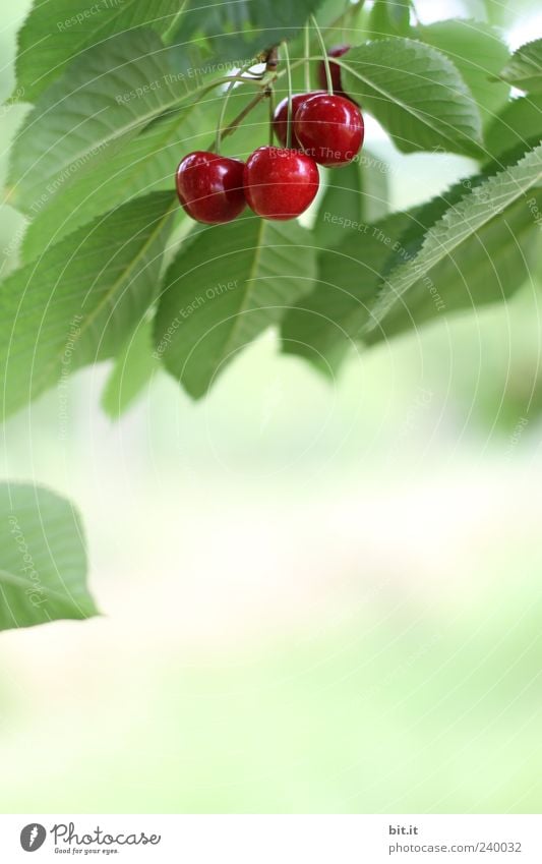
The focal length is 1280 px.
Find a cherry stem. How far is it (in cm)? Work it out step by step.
Pixel: (289, 98)
Endpoints: (287, 43), (290, 149)
Apparent size = sqrt((290 - 287)**2 + (149 - 43)**2) = 106 px
True size ~ 3.1 cm
Depth = focal length * true size / apparent size = 1280 * 3.1 / 106 = 37.4 cm
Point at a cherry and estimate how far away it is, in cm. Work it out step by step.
Pixel: (280, 182)
Endpoints: (244, 175), (317, 190)
Apparent size = sqrt((317 - 244)**2 + (190 - 175)**2) = 75 px
True size ~ 2.2 cm
Depth = focal length * true size / apparent size = 1280 * 2.2 / 75 = 37.5 cm
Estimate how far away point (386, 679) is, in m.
0.51
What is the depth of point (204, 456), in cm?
48.4
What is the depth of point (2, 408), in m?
0.45
